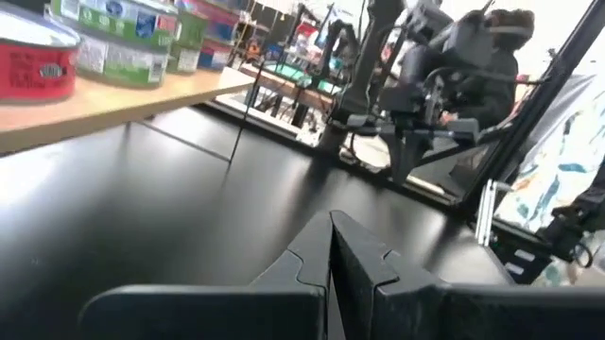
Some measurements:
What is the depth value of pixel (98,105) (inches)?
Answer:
8 inches.
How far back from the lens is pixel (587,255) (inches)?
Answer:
29 inches.
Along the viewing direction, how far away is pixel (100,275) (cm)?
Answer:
25 centimeters.
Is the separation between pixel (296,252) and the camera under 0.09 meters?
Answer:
Yes.
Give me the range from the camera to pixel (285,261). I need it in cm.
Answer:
7 centimeters.
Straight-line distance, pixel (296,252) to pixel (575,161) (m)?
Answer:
3.39 meters.
